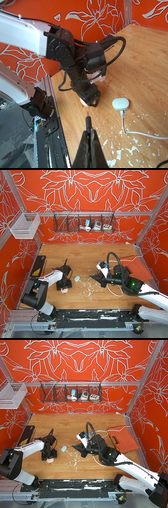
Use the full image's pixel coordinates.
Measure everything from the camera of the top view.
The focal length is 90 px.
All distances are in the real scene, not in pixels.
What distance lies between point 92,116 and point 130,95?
0.175 metres

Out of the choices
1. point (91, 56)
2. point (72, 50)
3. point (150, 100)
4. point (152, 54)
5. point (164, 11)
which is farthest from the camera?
point (164, 11)

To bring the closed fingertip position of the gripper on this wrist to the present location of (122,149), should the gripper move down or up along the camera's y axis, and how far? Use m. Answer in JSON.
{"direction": "down", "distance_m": 0.135}

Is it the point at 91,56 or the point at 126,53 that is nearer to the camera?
the point at 91,56

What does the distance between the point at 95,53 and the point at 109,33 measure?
1.967 feet

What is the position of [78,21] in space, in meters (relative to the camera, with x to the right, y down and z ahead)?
(-0.031, -0.379, 0.601)

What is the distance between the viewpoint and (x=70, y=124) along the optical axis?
15.71 inches

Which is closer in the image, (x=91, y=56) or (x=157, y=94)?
(x=91, y=56)

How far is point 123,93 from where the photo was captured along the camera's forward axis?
1.262 ft

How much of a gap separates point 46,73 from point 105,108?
509 millimetres

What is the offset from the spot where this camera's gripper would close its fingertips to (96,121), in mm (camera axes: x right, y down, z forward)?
(44, 84, 266)

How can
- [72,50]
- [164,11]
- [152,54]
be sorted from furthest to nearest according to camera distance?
[164,11]
[152,54]
[72,50]

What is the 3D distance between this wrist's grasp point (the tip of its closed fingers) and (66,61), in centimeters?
17.6

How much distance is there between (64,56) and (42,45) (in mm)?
50

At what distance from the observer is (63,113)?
0.447 metres

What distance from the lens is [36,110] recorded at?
1.252ft

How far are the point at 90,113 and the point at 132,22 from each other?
2.429ft

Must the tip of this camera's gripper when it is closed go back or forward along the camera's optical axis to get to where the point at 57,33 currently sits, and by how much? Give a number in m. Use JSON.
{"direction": "forward", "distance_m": 0.116}

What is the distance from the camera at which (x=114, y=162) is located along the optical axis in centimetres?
27.1

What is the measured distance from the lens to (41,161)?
14.07 inches

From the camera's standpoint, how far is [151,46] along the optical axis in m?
0.478

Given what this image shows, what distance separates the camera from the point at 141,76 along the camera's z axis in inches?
15.75

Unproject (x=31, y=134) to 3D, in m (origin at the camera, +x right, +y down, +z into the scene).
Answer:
(-0.236, 0.213, 0.446)

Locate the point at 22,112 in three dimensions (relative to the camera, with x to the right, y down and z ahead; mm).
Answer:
(-352, 152, 566)

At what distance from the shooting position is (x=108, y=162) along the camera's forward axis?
0.908 feet

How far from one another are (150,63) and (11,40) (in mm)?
513

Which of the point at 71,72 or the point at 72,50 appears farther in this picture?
the point at 71,72
